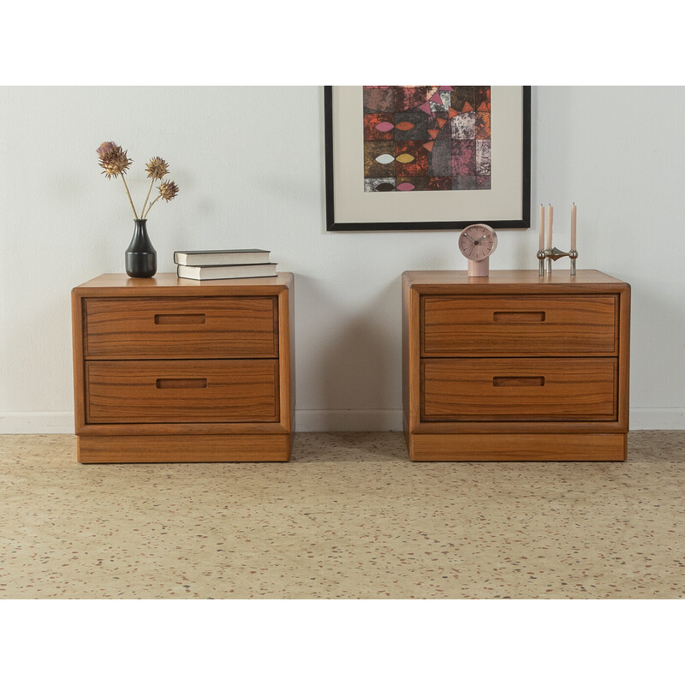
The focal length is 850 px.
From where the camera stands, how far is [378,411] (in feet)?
10.8

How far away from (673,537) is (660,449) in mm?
899

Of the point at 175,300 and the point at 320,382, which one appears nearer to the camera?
the point at 175,300

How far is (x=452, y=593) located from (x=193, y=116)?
2052 mm

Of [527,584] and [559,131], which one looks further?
[559,131]

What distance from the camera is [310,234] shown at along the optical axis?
3211 mm

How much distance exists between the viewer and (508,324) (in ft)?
9.16

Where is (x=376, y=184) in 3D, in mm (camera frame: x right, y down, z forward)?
(126, -589, 3178)

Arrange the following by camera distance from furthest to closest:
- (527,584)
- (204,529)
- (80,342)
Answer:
(80,342)
(204,529)
(527,584)

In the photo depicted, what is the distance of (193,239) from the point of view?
320cm

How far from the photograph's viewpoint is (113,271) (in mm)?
3223

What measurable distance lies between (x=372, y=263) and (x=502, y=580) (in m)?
1.58

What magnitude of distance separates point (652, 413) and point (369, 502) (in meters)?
1.40

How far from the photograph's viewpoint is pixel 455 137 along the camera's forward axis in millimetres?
3145

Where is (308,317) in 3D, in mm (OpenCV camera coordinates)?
(-129, -97, 3262)

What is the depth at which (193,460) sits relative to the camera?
2.86 m

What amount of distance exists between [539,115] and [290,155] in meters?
0.93

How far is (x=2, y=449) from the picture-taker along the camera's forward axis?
3.05m

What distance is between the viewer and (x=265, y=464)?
2.84 meters

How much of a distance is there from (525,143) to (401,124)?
46cm

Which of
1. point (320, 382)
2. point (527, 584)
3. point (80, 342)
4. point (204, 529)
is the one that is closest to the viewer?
point (527, 584)

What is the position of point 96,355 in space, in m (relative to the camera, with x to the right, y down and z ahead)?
(-0.81, 0.04, 2.80)
